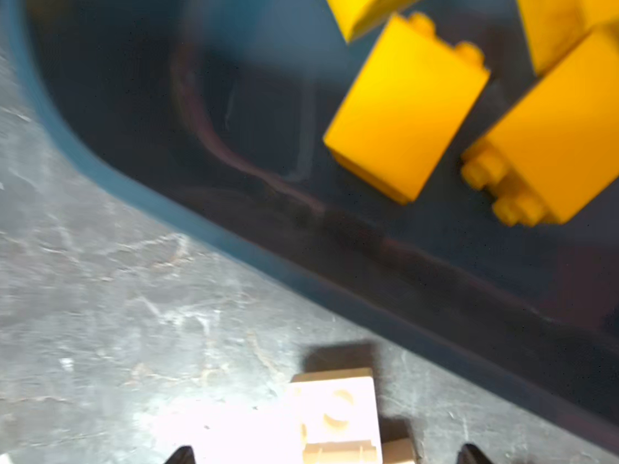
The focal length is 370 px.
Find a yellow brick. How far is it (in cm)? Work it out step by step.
Pixel: (421, 82)
Endpoints: (357, 76), (454, 135)
Size in pixels = √((454 - 357)² + (135 - 76)²) = 114 px
True size ≈ 3.2 cm
Distance = focal length × true size / size in pixels = 370 × 3.2 / 114 = 10.4 cm
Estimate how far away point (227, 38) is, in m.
0.141
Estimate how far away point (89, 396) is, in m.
0.166
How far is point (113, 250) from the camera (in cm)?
15.9
